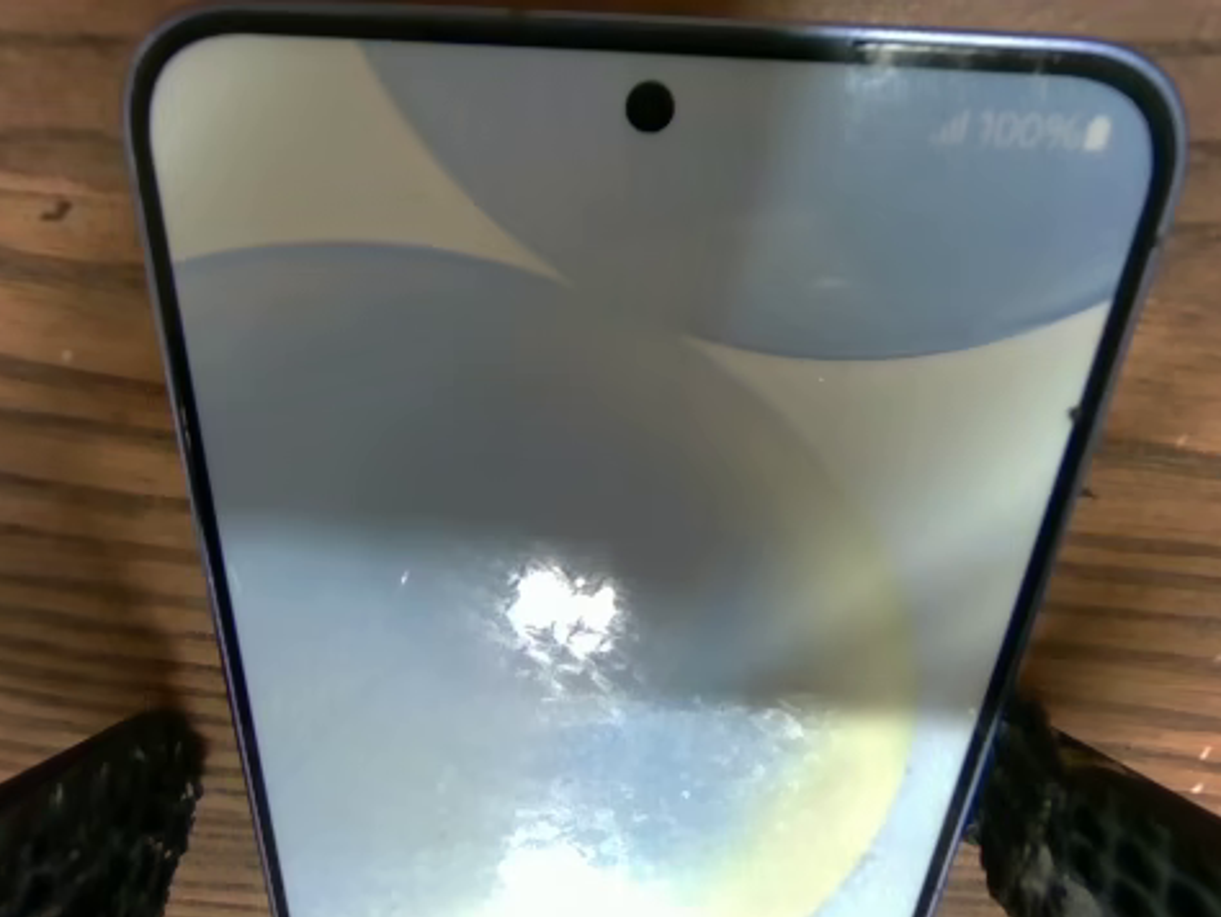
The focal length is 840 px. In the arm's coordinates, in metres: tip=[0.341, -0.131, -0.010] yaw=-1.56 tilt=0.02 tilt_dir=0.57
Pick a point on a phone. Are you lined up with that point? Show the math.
Phone: pixel (653, 294)
Going straight down, the gripper lands at: (590, 761)
Offset right in the picture ≈ 0.005 m
Offset up in the picture ≈ 0.055 m
Picture right, in the arm's axes = (cos(yaw), sin(yaw)) = (cos(-1.56), sin(-1.56)) = (0.011, -1.000)
Picture up, in the arm's axes = (-sin(yaw), cos(yaw)) = (1.000, 0.011)
Move = offset right × picture right + offset up × picture up = 0.005 × (0.011, -1.000) + 0.055 × (1.000, 0.011) = (0.055, -0.004) m
Target = tip + move = (0.341, -0.131) + (0.055, -0.004) = (0.396, -0.135) m
Length of the move = √(0.055² + (-0.004)²) = 0.055 m
Lined up (within 0.02 m)? 0.055 ≥ 0.02, so no
